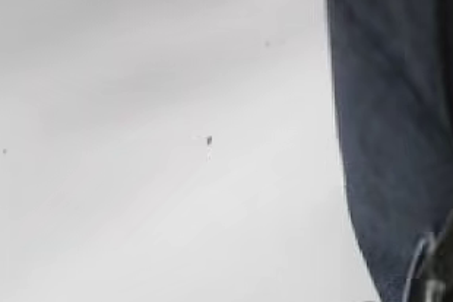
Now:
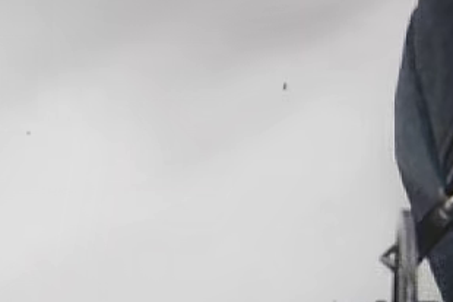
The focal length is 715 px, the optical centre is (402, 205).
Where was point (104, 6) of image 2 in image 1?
out of view
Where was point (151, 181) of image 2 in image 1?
[23, 271]
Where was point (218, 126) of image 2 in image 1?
[117, 194]
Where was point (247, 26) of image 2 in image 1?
[158, 75]
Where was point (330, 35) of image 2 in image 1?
[262, 79]
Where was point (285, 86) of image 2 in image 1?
[205, 141]
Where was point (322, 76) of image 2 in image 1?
[252, 126]
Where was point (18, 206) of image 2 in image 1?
out of view
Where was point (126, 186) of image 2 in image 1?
out of view
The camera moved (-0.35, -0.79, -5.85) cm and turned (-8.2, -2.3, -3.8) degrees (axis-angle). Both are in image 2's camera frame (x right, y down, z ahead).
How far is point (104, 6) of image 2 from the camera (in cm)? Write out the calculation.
In image 1: out of view, so can't triangulate
Estimated depth ≈ 28.2 cm
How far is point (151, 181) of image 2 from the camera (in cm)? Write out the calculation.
In image 1: (23, 271)
Lens distortion: small
Without the rotation = (23, 271) rotated by (8.2, 2.3, 3.8) degrees = (59, 144)
Parallax in x = 59 - 151 = -92 px
Pixels from centre = 59 - 402 = -343 px
Depth = (focal length · move right - pixels from centre · move ahead) / parallax = (715 · (-0.35) - (-343) · (-5.85)) / (-92) = (-250.25 - 2006.55) / (-92) = -2256.8 / (-92) = 24.5 cm
